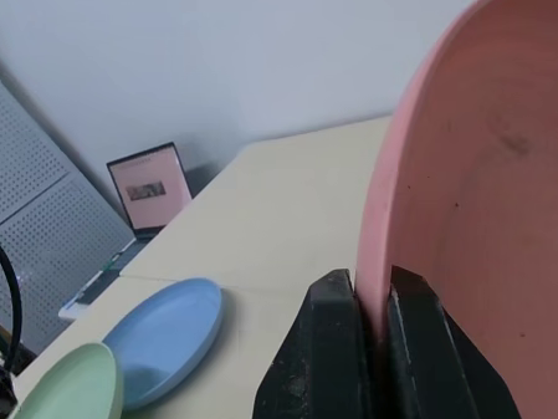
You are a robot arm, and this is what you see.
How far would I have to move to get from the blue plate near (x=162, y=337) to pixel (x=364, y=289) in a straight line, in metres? ~0.547 m
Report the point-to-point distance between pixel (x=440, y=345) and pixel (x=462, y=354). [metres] ~0.003 m
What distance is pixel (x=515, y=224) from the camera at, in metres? ~0.146 m
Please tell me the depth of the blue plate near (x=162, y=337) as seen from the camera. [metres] ~0.587 m
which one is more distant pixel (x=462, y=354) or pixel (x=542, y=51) Pixel (x=542, y=51)
